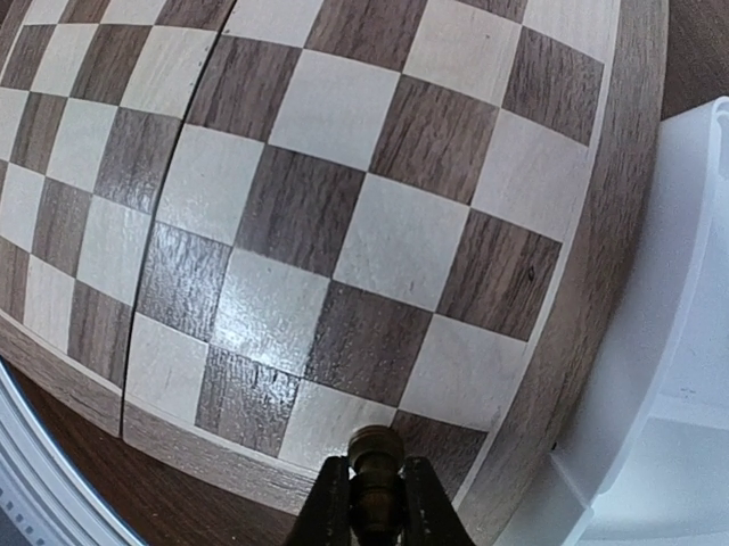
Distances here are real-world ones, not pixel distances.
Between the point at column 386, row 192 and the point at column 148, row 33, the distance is 100 mm.
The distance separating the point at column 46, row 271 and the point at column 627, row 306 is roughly 205 mm.
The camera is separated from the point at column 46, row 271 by 109 mm.
